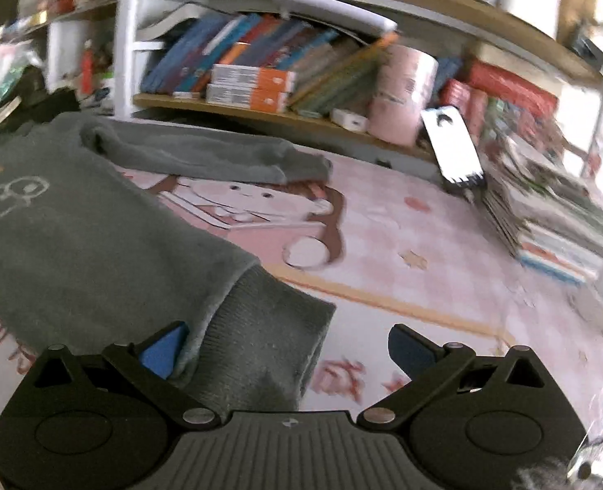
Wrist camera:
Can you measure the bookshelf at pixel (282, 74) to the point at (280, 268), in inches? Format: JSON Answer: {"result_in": 15.7}
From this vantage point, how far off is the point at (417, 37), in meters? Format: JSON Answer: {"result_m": 0.494}
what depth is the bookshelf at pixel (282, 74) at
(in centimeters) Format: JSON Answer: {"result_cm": 47.0}
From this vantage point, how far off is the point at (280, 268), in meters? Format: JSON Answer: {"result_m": 0.217}
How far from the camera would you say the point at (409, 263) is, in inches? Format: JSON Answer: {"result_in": 9.9}
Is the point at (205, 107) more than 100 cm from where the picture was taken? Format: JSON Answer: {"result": false}
